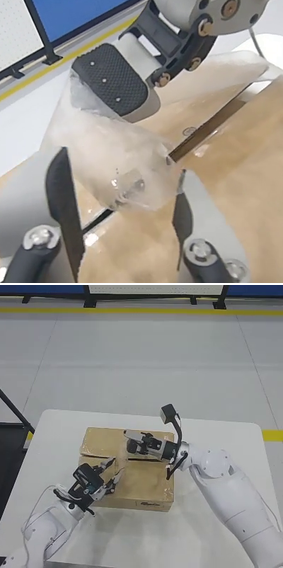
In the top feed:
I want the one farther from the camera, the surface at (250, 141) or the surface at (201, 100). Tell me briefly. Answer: The surface at (201, 100).
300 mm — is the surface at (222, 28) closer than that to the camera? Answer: Yep
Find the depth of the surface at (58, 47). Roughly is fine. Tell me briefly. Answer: About 2467 mm.
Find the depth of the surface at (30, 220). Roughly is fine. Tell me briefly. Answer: 94 mm from the camera.
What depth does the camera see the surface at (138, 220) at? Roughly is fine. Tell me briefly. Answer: 180 mm from the camera.
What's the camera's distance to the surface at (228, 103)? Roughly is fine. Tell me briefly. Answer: 249 mm, roughly.
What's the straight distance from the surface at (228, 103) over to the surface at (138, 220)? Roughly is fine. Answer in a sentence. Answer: I'd say 125 mm.
